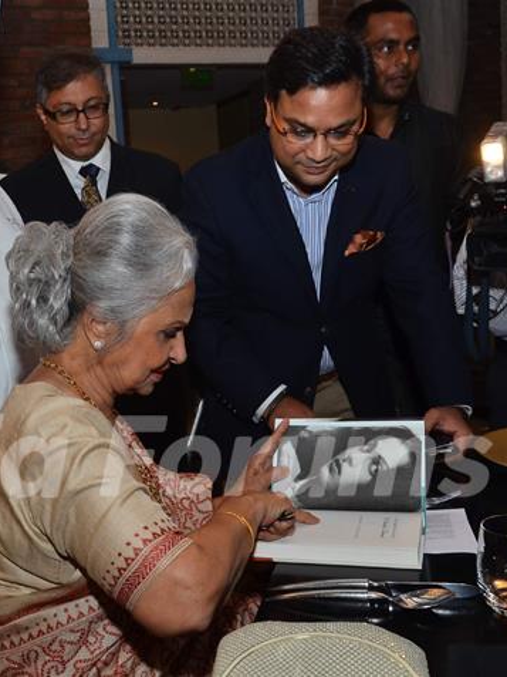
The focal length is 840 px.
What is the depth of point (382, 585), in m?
1.044
